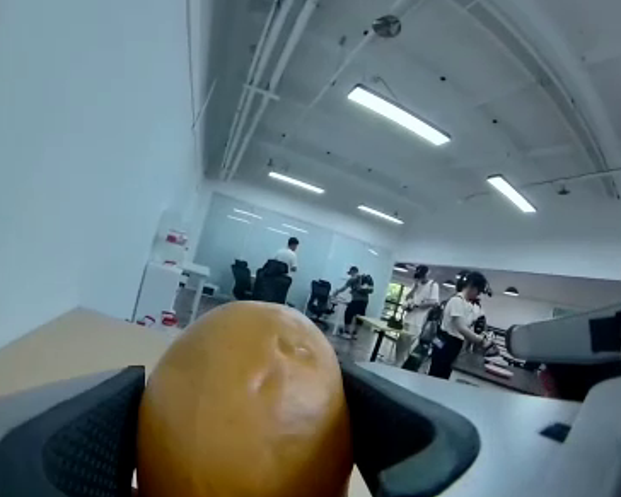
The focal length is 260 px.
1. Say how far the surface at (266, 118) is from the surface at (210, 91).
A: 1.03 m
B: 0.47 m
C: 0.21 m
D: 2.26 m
D: 2.26 m
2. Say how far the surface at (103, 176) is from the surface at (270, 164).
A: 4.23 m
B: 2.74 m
A: 4.23 m
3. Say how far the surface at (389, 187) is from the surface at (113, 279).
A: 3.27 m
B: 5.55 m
B: 5.55 m
